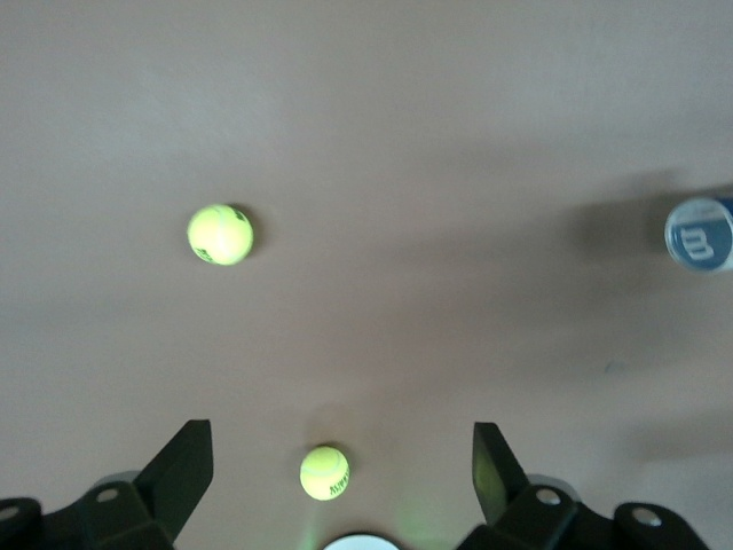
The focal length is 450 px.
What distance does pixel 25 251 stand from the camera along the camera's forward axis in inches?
21.27

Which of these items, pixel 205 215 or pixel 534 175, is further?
pixel 534 175

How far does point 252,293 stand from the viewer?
1.864 ft

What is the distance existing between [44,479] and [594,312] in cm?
82.2

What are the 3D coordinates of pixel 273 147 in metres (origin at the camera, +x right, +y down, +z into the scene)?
(-0.112, -0.153, 0.512)

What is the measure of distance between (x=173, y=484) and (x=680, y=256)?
595 mm

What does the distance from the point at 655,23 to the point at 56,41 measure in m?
0.65

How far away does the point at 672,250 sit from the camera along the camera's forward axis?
0.54 meters

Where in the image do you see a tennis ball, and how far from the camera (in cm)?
(324,471), 59.9 cm

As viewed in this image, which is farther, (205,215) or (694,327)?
(694,327)

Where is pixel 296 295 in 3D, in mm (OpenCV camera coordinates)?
(-95, 19, 570)

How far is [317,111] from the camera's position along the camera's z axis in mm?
501

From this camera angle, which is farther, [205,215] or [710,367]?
[710,367]

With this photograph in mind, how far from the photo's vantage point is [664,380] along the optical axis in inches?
24.74

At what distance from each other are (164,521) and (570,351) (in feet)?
1.93

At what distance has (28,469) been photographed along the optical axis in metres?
0.64

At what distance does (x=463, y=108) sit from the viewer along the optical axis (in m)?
0.51

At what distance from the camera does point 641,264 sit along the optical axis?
22.51 inches
